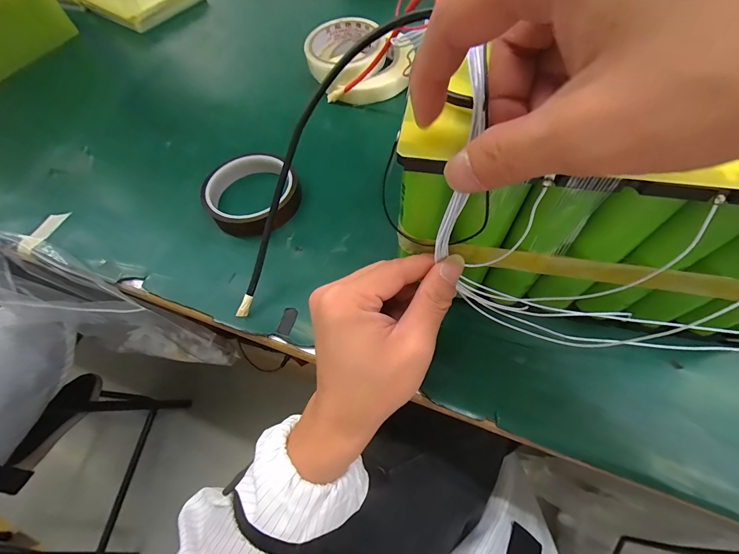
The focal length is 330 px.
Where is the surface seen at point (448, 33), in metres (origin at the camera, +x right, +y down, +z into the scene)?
(0.027, -0.084, 0.114)

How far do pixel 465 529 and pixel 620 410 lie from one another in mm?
208

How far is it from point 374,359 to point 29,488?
119.0 centimetres

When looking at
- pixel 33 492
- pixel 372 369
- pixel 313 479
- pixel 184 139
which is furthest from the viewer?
pixel 33 492

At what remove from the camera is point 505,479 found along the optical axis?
37.4cm

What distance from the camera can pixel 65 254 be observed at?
1.140 feet

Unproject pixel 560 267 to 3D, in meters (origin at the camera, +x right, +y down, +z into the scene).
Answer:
(0.116, -0.006, 0.203)

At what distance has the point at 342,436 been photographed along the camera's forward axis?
0.193 metres

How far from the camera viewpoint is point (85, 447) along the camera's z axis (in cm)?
92.5

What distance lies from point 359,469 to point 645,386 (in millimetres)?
215

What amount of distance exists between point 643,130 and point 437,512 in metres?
0.356

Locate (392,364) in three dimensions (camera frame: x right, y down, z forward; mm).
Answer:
(12, 47, 179)

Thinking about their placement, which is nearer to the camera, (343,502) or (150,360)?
(343,502)

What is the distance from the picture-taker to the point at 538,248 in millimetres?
193

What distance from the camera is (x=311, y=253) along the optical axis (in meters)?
0.311

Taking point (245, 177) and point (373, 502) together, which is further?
point (245, 177)

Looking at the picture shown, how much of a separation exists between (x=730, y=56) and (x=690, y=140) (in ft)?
0.054

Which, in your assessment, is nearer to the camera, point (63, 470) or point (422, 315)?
point (422, 315)

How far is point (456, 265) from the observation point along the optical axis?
20.1cm

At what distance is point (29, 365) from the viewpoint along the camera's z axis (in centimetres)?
48.7

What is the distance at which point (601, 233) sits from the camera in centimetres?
18.0

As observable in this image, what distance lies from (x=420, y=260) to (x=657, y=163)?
12.7cm

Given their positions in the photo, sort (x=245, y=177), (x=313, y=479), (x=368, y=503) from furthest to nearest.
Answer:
(x=245, y=177)
(x=368, y=503)
(x=313, y=479)
